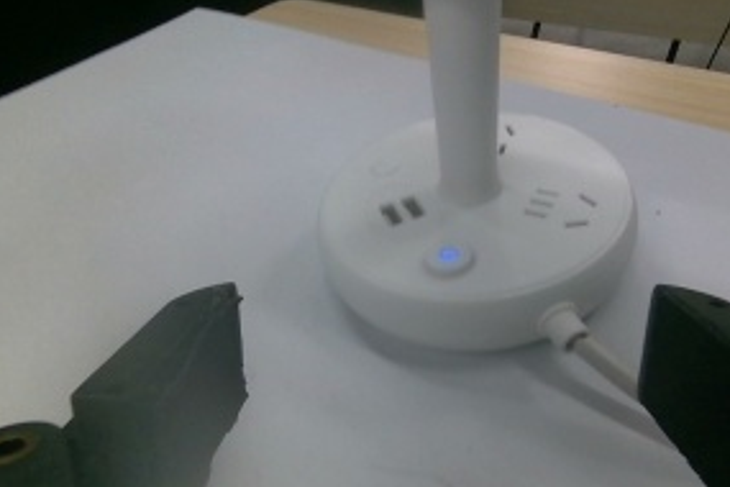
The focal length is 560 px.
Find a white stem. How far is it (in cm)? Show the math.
Location: (470, 114)
Opposite edges: (434, 90), (495, 90)
Size in pixels = 495 − 434 = 61 px
Actual size ≈ 1.9 cm
Depth = focal length × actual size ÷ size in pixels = 560 × 1.9 ÷ 61 = 17.4 cm
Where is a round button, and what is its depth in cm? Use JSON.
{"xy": [449, 260], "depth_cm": 17.8}
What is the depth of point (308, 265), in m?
0.23
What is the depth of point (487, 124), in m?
0.18
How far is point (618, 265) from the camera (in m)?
0.18
